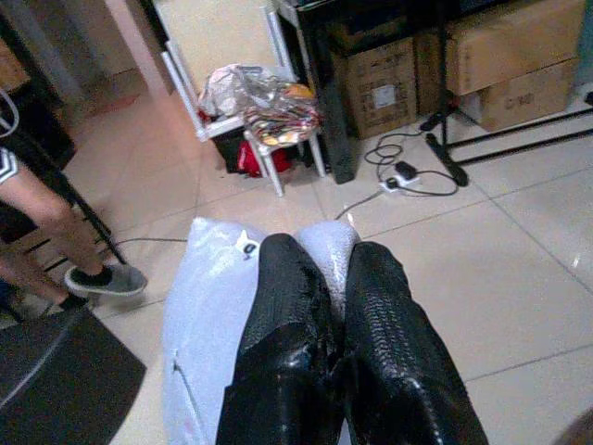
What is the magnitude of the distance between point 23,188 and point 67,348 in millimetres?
439

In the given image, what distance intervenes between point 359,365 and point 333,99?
1368 millimetres

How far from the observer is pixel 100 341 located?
99.1 cm

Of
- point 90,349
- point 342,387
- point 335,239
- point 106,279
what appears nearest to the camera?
point 342,387

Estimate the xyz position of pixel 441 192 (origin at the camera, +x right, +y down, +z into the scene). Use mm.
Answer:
(510, -94, 1329)

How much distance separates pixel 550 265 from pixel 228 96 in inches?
54.12

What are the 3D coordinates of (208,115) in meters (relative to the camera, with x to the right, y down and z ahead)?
(-0.415, -0.482, 1.751)

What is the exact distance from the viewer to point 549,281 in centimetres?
97.5

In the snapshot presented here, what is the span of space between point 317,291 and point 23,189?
3.901ft

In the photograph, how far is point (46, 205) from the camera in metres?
1.020

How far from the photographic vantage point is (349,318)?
0.068 m

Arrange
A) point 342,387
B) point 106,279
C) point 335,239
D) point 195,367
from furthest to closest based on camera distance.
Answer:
point 106,279
point 195,367
point 335,239
point 342,387

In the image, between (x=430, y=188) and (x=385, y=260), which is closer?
(x=385, y=260)

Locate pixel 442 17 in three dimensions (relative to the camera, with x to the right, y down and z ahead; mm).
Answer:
(457, -635, 1180)

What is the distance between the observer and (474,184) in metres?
1.313

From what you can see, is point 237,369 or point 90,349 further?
point 90,349

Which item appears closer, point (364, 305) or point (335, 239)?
point (364, 305)

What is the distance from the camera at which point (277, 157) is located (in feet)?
5.452

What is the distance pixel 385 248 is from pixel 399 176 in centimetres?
135.3

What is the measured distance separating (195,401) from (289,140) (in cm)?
133.3

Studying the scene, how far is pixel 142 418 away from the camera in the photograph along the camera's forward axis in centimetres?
101.7

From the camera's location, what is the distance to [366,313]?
0.065 meters

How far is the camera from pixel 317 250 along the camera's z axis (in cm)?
8.5
